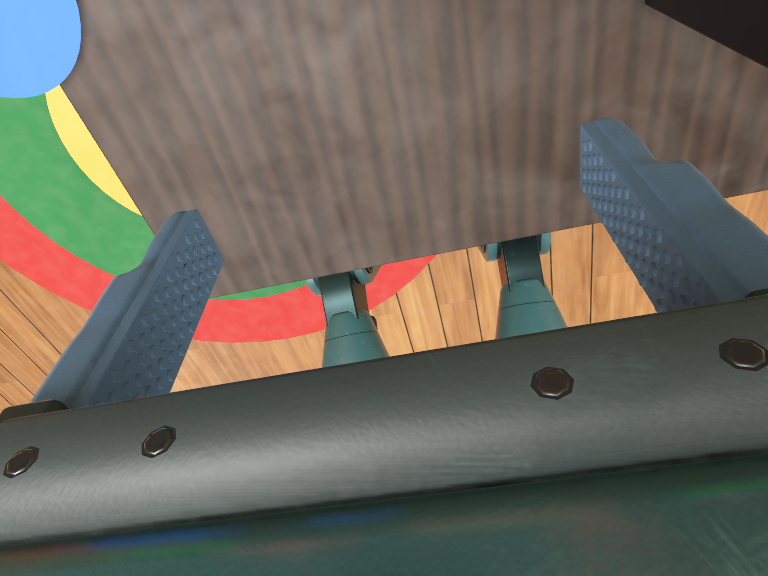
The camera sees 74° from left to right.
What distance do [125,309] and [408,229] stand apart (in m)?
0.283

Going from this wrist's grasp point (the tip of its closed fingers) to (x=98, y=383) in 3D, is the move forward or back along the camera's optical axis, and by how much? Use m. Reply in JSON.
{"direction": "back", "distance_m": 0.050}

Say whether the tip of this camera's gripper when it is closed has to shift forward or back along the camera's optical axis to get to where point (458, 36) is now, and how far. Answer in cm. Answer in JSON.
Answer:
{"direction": "forward", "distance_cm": 14.8}

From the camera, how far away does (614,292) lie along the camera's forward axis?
147.2cm

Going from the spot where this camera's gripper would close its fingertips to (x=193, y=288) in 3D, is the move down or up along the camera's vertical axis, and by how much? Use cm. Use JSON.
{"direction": "down", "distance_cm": 2.7}

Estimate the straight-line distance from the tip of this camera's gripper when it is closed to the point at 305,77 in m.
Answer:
0.199

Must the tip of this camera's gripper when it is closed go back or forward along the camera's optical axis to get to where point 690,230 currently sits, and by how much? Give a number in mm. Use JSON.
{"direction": "back", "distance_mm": 58}

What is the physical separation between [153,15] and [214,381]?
5.138 ft

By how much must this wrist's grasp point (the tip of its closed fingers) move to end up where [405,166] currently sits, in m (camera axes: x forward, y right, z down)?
(0.201, 0.014, -0.057)

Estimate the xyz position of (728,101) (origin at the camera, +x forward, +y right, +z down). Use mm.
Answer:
(323, 219, -119)

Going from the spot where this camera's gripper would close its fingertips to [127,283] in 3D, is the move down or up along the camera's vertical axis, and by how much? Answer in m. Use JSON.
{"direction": "down", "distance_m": 0.026}

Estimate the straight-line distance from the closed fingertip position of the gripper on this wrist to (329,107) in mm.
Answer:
199

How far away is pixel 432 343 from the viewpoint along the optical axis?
1604mm

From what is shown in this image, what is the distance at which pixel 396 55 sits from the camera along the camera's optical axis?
1.002ft

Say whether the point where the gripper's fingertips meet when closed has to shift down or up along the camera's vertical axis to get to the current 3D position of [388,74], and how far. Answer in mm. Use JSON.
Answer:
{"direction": "up", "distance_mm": 104}

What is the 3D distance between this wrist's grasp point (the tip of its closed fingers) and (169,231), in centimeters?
6.2

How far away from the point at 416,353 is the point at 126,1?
31.5 centimetres

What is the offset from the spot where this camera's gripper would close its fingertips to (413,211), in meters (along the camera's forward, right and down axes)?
(0.224, 0.021, -0.030)

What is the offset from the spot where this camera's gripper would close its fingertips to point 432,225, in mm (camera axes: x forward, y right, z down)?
(232, 36, -20)

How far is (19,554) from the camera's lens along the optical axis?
0.192 feet
